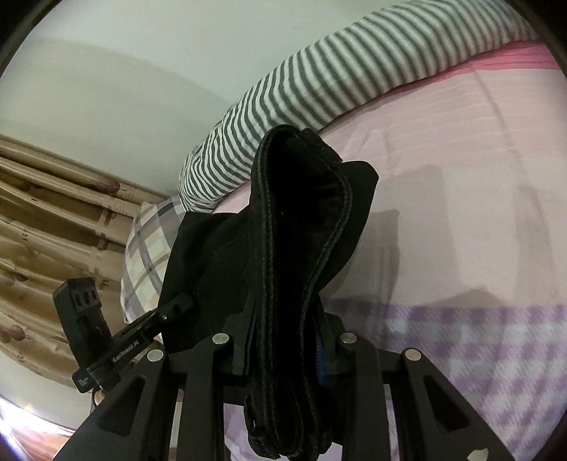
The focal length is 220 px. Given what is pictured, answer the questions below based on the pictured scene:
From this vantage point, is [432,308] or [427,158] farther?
[427,158]

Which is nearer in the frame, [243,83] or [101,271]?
[243,83]

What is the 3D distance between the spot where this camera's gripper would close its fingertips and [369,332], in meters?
0.09

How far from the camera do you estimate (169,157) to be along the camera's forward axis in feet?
2.14

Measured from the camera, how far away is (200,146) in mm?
419

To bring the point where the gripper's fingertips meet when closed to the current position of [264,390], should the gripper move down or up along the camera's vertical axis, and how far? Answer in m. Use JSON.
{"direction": "down", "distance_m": 0.019}

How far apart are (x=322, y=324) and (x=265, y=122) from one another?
0.27 m

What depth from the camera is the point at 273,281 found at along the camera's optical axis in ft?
0.28

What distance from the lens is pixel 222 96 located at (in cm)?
41.6

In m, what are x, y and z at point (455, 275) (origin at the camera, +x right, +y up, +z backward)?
(0.123, -0.025, -0.118)

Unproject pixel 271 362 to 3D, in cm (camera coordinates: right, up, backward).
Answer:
(-0.4, -4.5, -7.2)

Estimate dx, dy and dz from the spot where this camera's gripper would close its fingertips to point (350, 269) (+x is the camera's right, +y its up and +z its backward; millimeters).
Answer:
(61, 11, -62)

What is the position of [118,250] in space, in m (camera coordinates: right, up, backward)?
(-0.743, -0.046, -0.792)

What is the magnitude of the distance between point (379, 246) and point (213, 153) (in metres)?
0.32

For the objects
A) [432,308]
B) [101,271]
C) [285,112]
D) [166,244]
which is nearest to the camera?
[432,308]

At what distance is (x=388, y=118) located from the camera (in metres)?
0.20

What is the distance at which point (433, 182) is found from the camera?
14.7cm

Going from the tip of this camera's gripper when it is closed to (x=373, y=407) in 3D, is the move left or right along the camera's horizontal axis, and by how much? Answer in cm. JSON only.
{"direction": "right", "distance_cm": 2.4}

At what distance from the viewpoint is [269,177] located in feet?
0.32

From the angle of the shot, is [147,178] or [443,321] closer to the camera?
[443,321]

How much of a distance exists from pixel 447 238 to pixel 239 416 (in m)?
0.33

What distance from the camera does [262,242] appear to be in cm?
9.0

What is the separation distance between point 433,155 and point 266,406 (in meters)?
0.21

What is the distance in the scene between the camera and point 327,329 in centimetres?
8.1

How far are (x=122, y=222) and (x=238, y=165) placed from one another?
0.80 m

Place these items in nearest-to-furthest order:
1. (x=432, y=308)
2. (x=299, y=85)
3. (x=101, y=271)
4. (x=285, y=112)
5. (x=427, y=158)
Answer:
1. (x=432, y=308)
2. (x=427, y=158)
3. (x=299, y=85)
4. (x=285, y=112)
5. (x=101, y=271)

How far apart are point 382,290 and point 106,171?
3.597ft
